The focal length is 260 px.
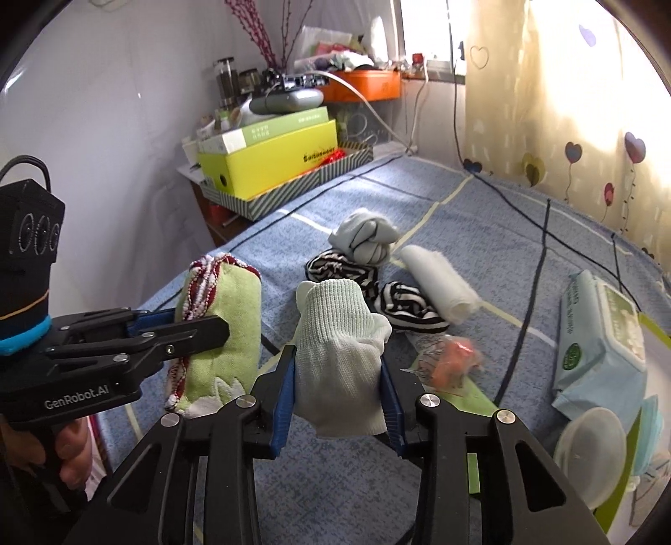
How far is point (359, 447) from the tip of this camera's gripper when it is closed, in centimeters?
8.0

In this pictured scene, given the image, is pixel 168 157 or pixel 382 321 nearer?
pixel 382 321

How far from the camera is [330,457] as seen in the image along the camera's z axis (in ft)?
0.487

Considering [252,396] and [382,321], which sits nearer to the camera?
[252,396]

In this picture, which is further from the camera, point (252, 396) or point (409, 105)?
point (409, 105)

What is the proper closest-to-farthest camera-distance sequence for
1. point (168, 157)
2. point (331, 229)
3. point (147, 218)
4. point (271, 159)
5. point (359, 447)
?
point (359, 447) → point (331, 229) → point (271, 159) → point (168, 157) → point (147, 218)

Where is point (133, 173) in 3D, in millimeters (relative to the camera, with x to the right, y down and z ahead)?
(-778, -430, 698)

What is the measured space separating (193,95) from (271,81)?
574 millimetres

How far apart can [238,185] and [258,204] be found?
7.8 centimetres

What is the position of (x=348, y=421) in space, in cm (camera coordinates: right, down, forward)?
(0.6, 5.9, 10.0)

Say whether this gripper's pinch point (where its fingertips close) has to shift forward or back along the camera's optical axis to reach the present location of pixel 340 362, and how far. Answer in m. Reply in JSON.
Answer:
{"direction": "back", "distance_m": 0.031}

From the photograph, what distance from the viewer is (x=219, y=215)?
91.3 centimetres

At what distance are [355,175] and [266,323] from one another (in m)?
0.333

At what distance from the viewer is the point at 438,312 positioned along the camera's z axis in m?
0.199

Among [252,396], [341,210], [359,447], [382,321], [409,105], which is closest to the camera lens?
[252,396]

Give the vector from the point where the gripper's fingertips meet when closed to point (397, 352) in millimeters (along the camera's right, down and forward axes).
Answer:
(51, 19, 74)

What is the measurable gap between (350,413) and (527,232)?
373mm

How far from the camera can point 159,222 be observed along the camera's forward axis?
2.873 feet

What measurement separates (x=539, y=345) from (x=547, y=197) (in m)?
0.372

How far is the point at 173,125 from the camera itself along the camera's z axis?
70.0 centimetres

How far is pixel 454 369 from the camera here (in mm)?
147

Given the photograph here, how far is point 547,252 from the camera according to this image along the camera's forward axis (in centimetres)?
25.8

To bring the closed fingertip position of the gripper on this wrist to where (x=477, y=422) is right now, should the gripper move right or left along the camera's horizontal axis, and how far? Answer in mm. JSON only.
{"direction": "right", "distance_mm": 46}

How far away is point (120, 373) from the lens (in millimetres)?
70

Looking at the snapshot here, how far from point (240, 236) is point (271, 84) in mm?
346

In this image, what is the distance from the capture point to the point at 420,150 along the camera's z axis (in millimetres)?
625

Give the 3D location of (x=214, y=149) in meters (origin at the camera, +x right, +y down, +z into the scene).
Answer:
(-0.215, -0.244, 0.381)
